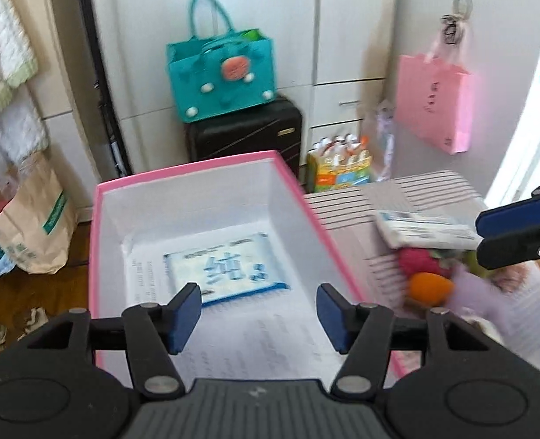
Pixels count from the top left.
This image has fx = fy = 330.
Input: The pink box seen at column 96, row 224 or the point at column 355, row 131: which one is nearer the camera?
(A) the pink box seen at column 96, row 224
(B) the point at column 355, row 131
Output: A
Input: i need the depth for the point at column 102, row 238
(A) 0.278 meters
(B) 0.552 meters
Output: A
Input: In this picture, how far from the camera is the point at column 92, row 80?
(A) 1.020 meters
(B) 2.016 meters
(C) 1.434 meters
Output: A
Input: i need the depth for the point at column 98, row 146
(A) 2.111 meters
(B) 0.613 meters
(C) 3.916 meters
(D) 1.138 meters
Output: D
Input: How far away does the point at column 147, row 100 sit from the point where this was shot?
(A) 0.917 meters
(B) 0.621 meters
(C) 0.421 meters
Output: A
